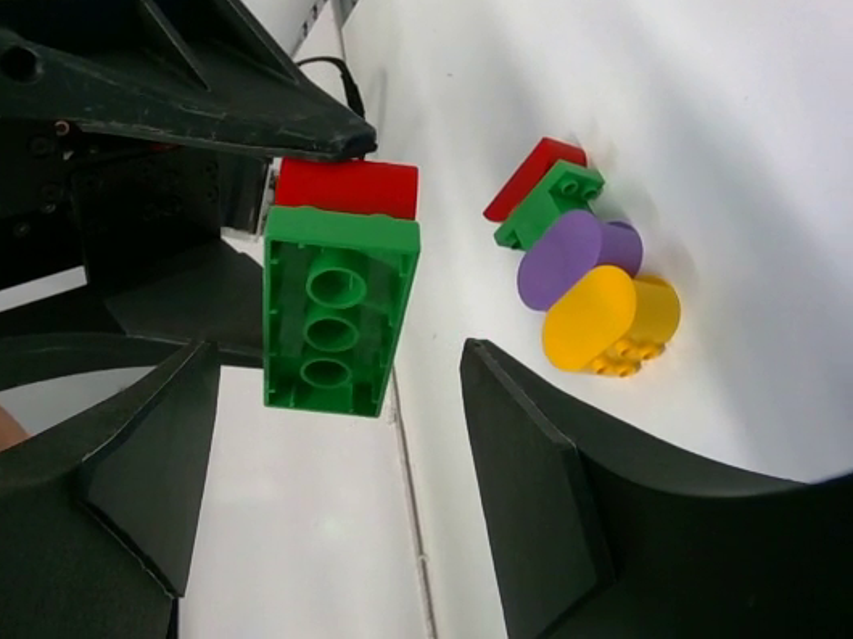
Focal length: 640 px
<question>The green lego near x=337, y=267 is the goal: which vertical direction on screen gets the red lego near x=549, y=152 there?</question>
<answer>down</answer>
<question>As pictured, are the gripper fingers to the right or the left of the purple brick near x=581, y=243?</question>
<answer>left</answer>
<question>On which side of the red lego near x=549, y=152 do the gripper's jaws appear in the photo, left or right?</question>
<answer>left</answer>
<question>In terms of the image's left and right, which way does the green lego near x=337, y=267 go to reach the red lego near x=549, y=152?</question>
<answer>right</answer>
